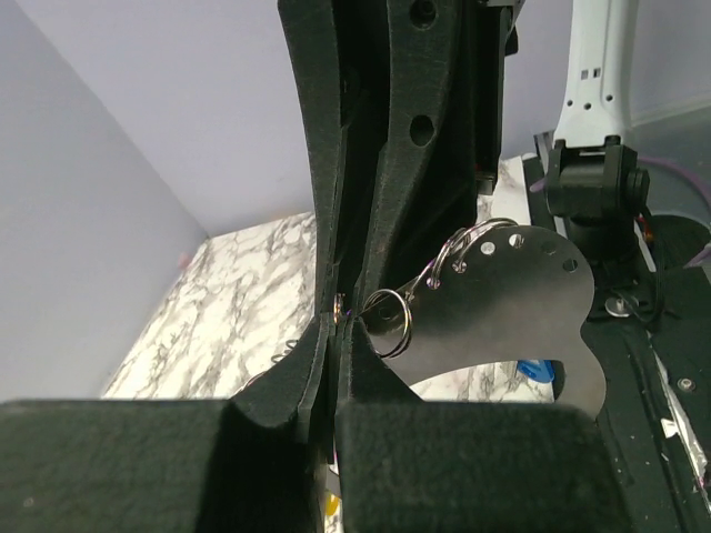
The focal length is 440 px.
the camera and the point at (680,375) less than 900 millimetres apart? Yes.
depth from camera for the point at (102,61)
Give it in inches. ~30.5 inches.
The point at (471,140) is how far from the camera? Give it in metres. ~0.146 metres.
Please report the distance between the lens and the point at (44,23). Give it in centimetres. ~74.2 centimetres.
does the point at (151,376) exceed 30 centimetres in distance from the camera Yes.
